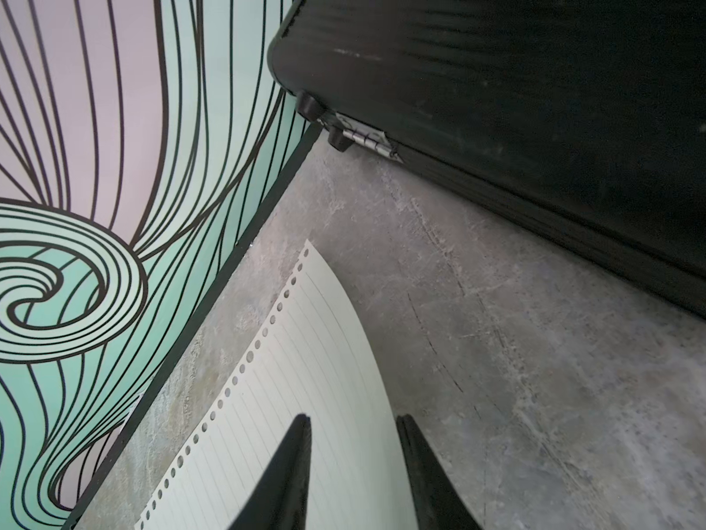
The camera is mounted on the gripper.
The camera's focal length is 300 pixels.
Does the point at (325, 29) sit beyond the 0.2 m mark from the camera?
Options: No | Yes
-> No
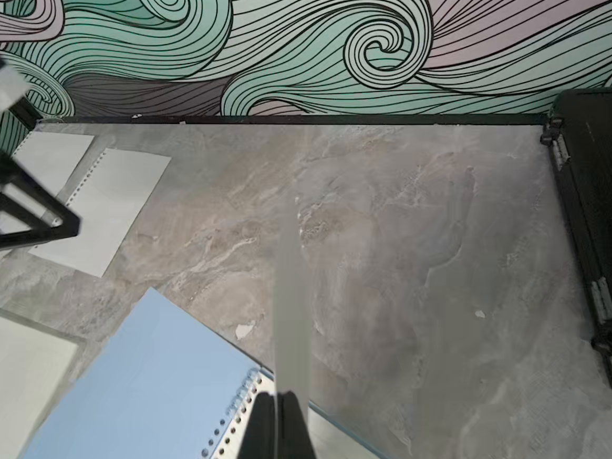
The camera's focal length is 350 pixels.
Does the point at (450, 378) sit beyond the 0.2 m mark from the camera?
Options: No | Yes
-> Yes
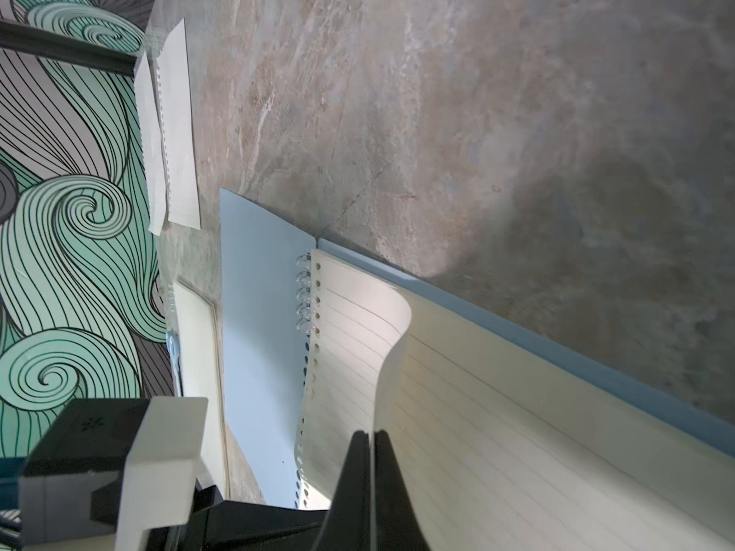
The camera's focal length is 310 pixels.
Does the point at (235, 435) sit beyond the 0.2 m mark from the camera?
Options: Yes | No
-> Yes
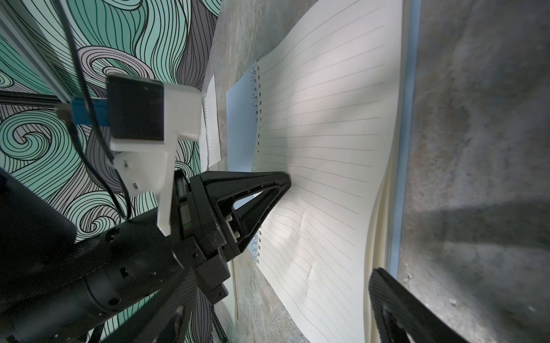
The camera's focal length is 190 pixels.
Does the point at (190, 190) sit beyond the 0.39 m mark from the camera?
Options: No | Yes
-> No
